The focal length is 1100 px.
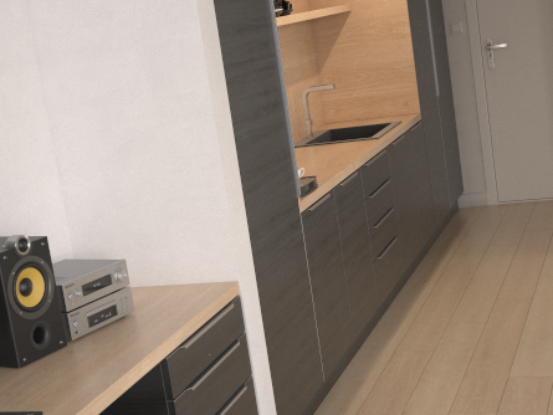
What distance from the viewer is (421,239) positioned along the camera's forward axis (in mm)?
6455

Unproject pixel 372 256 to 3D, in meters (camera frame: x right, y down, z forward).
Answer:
(0.46, 0.24, 5.32)

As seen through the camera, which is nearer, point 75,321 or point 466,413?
point 75,321

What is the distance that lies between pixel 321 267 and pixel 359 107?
98.1 inches

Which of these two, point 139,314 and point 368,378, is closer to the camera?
point 139,314

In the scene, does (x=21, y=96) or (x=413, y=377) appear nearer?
(x=21, y=96)

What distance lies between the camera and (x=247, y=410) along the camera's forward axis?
3.60 m

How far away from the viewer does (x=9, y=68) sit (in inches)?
138

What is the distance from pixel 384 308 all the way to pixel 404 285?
0.50m

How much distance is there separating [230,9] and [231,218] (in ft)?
2.38

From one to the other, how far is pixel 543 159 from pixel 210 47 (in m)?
4.71

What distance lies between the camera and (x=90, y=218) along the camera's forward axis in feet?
12.3

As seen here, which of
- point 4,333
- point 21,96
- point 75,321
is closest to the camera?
point 4,333

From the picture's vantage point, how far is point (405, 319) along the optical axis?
550cm

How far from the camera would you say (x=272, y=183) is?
402 cm

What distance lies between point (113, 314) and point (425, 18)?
4.36 m

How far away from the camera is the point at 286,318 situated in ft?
13.3

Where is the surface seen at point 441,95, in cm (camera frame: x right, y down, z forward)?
(110, -75, 745)

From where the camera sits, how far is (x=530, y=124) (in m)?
7.75

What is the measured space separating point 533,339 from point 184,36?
232 cm

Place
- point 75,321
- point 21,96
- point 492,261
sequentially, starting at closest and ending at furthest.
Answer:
1. point 75,321
2. point 21,96
3. point 492,261

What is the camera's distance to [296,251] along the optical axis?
4.22 metres

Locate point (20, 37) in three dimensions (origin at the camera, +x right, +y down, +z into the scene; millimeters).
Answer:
(-840, -557, 3576)
